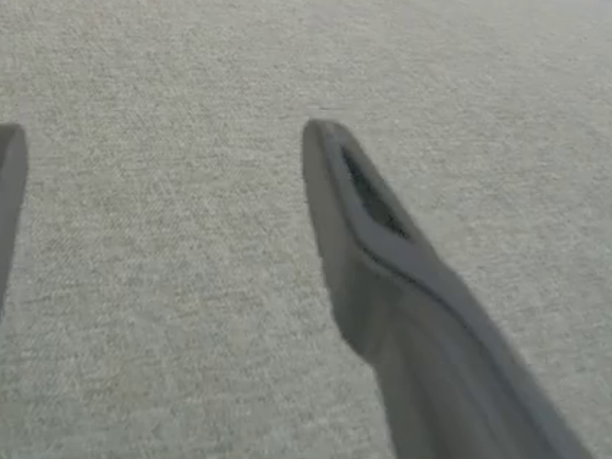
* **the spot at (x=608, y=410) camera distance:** 18 cm
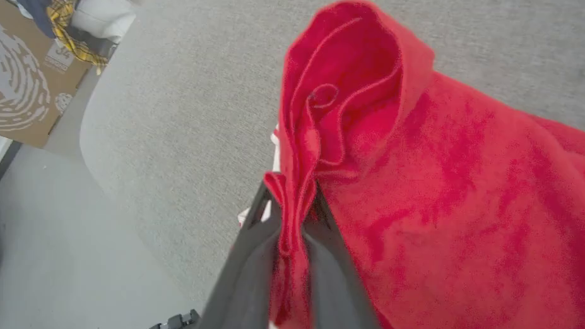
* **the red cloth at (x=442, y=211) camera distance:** 14 cm
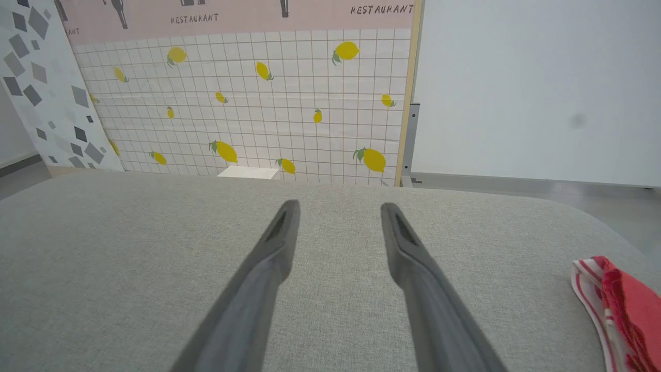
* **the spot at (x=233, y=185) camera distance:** 45 cm
